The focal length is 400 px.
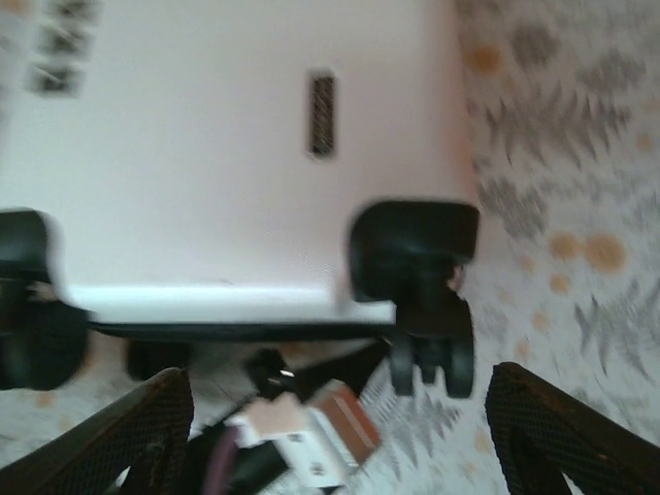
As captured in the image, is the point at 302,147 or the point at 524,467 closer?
the point at 524,467

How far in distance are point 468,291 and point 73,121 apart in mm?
363

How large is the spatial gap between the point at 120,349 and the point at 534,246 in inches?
17.98

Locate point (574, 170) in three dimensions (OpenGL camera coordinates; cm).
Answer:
(25.9, 8.6, -42.4)

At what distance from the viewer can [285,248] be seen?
0.218m

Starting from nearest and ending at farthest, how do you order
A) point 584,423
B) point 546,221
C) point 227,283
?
point 584,423 < point 227,283 < point 546,221

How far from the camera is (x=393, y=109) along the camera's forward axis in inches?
9.00

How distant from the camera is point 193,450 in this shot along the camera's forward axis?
0.246m

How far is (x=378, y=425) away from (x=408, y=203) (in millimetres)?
273

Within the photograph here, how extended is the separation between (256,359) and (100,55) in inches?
8.54

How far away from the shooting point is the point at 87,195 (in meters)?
0.231

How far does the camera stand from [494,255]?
41.6cm

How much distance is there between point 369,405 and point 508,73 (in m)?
0.396

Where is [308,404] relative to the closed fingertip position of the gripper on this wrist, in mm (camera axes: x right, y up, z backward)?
(-13, -43, -100)

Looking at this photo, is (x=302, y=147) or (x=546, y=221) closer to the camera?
(x=302, y=147)

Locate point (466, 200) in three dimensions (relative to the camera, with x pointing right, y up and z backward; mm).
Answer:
(73, 27, -216)

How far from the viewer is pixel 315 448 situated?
0.637ft

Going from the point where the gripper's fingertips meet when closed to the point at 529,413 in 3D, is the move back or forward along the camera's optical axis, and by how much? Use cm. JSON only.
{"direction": "back", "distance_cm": 2.0}

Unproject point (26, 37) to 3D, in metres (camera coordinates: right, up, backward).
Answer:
(-0.198, 0.139, -0.258)

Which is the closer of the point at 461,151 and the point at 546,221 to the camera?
the point at 461,151

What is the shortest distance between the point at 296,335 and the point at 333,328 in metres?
0.024

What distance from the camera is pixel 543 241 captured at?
16.28 inches

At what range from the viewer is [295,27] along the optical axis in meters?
0.243

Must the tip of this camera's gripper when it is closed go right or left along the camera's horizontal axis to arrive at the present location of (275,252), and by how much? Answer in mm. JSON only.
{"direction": "left", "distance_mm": 32}

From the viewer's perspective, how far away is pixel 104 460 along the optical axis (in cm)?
6.2

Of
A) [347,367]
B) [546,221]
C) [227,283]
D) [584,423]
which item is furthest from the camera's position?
[546,221]

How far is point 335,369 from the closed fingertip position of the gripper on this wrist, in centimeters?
17.5
